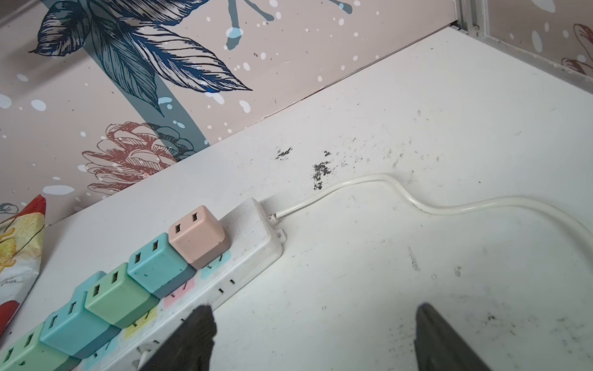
What's the 3D distance the long power strip seen at column 249, row 241 to the surface at column 119, row 309?
0.129 m

whats closer to the camera the long power strip seen at column 249, row 241 or the surface at column 174, row 336
the surface at column 174, row 336

In the actual world, the surface at column 269, row 41 is how far from the surface at column 195, row 98?
0.185 m

How much more depth does the surface at column 269, row 41 have than the surface at column 119, row 309?
0.227 m

Hey, which is nearer the camera, the surface at column 34, row 140 or the surface at column 268, row 193?
the surface at column 268, row 193

